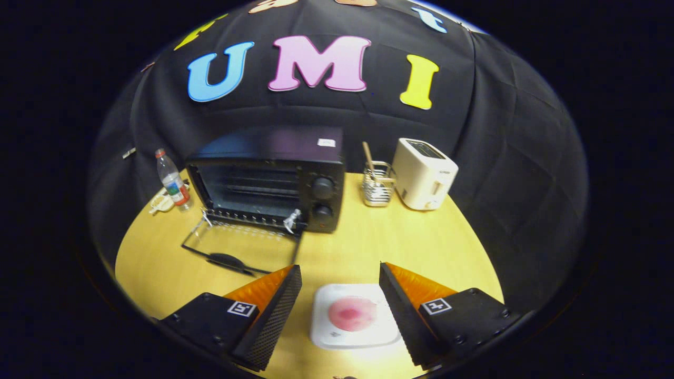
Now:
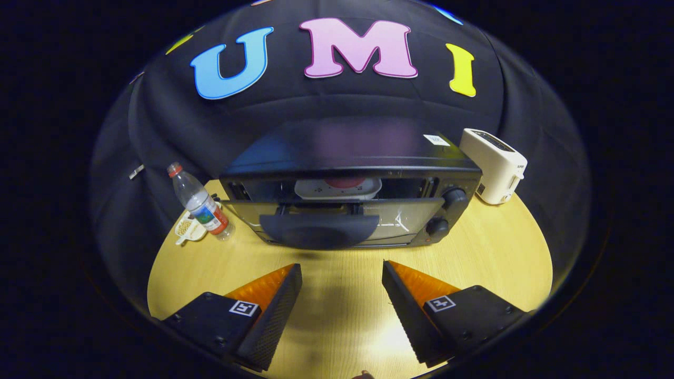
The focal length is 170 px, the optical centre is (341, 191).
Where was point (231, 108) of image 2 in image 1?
[210, 111]
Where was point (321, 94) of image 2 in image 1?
[279, 105]
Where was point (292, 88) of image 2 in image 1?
[258, 98]
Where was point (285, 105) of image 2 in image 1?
[249, 113]
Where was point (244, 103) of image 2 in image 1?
[219, 107]
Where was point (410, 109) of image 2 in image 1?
[358, 123]
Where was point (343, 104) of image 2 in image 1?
[295, 115]
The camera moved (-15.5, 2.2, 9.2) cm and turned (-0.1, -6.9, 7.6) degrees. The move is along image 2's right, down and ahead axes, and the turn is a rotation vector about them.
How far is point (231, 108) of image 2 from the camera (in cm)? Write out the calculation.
Same point in image 1: (210, 111)
Lens distortion: too large to triangulate
Depth by eye ≈ 44.4 cm
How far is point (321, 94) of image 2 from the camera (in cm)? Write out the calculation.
Same point in image 1: (279, 105)
Lens distortion: too large to triangulate
Depth by eye ≈ 46.9 cm
